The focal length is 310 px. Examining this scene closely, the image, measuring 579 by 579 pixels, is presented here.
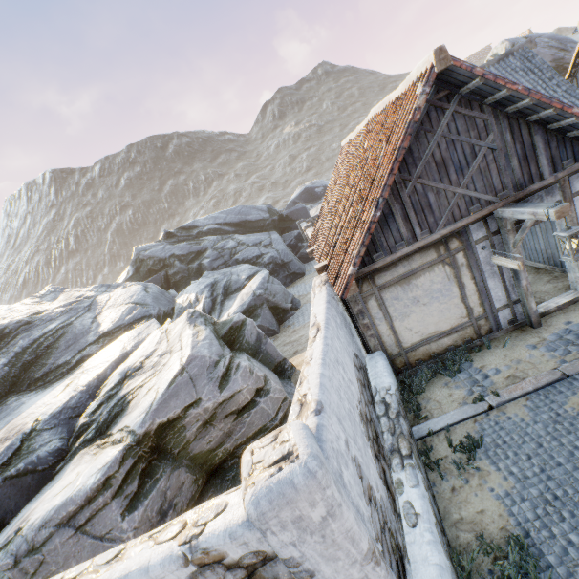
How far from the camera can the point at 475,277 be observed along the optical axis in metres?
6.90

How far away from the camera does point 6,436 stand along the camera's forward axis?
27.5ft

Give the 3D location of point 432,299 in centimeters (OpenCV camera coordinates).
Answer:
(330, 24, 705)

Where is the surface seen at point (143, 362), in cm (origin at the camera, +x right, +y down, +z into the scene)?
(-408, 206, 855)

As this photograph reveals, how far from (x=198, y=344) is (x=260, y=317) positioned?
20.3 feet

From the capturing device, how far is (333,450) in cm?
301

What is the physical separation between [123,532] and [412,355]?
688 centimetres

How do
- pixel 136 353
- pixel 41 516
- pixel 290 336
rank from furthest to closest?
pixel 290 336, pixel 136 353, pixel 41 516

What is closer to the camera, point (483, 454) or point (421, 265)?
point (483, 454)

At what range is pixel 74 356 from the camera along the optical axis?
1269cm

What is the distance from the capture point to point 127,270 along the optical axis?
2436cm

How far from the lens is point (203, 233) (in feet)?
81.6

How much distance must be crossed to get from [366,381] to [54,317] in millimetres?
15816

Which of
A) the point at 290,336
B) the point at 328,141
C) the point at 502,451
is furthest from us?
the point at 328,141

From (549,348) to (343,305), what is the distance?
14.4 feet

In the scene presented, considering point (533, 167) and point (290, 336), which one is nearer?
point (533, 167)

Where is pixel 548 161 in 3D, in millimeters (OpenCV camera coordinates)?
(5084, -2494, 6020)

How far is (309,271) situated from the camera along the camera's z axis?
22.0m

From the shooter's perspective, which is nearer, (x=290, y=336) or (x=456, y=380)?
(x=456, y=380)

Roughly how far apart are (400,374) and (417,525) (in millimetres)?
4092

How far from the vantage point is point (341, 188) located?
949 cm

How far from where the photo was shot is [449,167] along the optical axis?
19.8ft

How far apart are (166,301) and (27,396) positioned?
23.5 feet
